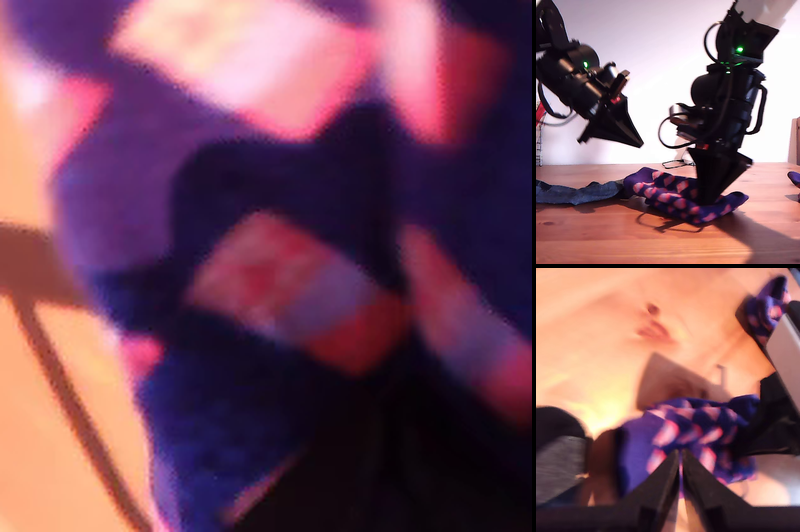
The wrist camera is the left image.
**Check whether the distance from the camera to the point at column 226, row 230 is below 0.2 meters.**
Yes.

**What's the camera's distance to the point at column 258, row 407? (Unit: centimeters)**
11.7 centimeters.

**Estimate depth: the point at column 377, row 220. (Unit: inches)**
4.3 inches.

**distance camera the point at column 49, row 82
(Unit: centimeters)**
11.4 centimeters.

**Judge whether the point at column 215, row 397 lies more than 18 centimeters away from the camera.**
No.

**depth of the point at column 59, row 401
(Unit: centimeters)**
17.0 centimeters.

